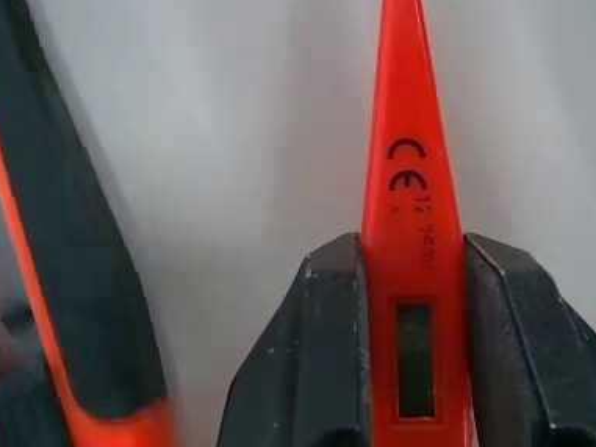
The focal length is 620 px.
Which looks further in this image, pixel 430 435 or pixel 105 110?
pixel 105 110

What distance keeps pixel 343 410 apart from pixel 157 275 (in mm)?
50

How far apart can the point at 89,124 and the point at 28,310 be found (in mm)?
32

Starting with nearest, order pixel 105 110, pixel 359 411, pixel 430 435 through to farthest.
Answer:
pixel 359 411, pixel 430 435, pixel 105 110

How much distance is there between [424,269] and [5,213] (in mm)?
61

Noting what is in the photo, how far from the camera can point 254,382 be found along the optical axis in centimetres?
6.8

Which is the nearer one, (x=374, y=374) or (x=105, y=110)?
(x=374, y=374)

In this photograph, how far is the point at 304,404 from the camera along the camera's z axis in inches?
2.50

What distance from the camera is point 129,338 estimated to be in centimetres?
9.3

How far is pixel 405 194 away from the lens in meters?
0.088

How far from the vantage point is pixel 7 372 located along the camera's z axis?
0.300 ft

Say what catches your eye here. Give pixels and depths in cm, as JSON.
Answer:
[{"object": "black-and-orange utility knife", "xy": [10, 238], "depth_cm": 9.9}, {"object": "small slim all-orange screwdriver", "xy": [402, 205], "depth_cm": 8.8}]

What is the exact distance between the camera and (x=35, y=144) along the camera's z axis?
96 mm

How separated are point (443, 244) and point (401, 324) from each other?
13 mm

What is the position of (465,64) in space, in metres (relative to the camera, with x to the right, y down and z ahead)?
(0.028, -0.027, 0.101)

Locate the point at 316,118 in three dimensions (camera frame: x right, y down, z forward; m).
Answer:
(0.003, -0.017, 0.102)

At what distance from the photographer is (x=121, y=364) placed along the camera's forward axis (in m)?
0.091

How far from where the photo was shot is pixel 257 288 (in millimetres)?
100
